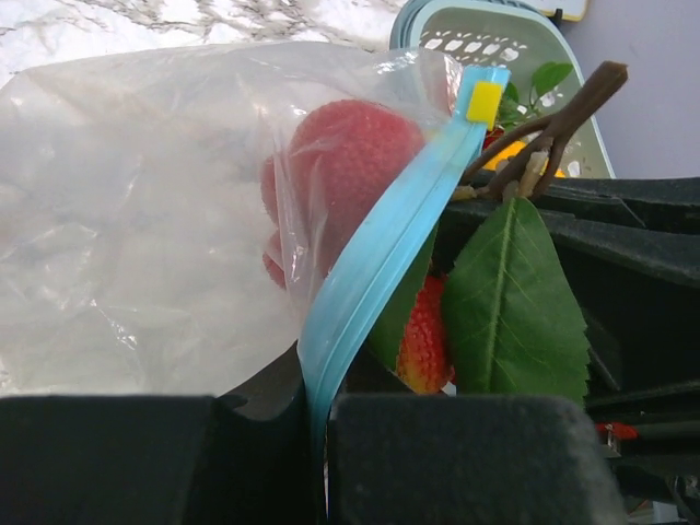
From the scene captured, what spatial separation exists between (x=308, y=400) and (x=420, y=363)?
42 millimetres

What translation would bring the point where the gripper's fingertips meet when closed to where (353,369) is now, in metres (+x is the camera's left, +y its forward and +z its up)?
(-0.007, -0.057, -0.003)

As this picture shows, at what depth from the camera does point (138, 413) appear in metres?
0.033

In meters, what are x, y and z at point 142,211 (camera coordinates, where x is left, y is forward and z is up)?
(0.148, 0.298, 0.040)

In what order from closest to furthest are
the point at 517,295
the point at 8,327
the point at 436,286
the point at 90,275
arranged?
the point at 517,295
the point at 436,286
the point at 8,327
the point at 90,275

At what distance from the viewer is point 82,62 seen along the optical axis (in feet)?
1.026

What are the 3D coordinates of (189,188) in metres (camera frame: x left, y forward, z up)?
(0.115, 0.300, 0.056)

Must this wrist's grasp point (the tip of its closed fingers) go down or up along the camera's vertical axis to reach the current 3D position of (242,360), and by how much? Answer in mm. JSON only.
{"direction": "down", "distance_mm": 45}

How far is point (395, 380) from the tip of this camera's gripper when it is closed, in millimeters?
65

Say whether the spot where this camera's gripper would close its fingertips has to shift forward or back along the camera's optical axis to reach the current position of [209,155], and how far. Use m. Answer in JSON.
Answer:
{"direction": "forward", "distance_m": 0.148}

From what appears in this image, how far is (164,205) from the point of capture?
0.299 metres

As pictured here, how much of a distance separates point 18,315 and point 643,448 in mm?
326

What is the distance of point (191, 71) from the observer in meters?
0.306

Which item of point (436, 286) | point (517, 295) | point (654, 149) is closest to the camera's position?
point (517, 295)

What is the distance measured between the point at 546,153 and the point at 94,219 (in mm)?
295

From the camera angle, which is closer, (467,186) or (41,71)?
(467,186)

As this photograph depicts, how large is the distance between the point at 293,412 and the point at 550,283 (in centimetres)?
6.8

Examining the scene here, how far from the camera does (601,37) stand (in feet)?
2.273

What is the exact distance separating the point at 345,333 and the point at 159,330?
0.827 ft

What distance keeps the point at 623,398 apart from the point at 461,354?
0.051 metres

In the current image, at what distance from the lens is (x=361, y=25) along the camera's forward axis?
474mm

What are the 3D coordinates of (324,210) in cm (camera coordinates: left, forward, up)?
(0.8, 12.0, 1.6)

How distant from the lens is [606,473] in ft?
0.100

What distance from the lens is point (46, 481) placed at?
0.097 ft

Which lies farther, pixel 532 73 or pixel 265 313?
pixel 532 73

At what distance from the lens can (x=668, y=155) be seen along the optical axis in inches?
25.54

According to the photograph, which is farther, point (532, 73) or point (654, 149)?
point (654, 149)
